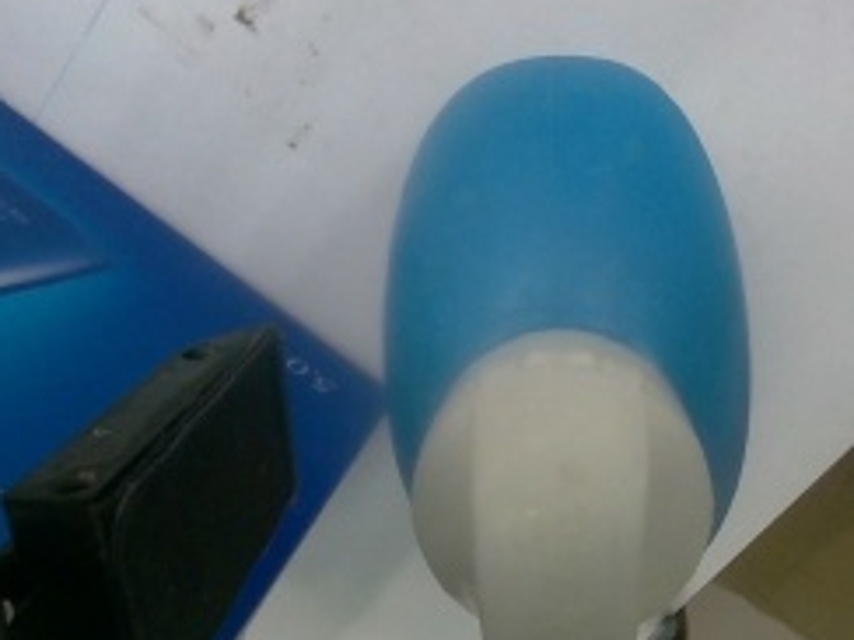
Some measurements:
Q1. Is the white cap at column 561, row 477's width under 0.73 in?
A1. No.

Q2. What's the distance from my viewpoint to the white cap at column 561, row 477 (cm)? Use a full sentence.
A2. The z-distance from the camera to the white cap at column 561, row 477 is 7.1 cm.

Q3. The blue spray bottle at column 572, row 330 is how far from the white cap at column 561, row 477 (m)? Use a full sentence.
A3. From the white cap at column 561, row 477 to the blue spray bottle at column 572, row 330 it is 0.020 m.

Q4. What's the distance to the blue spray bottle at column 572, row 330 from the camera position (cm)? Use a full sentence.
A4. Along the camera's viewing axis, the blue spray bottle at column 572, row 330 is 8.5 cm out.

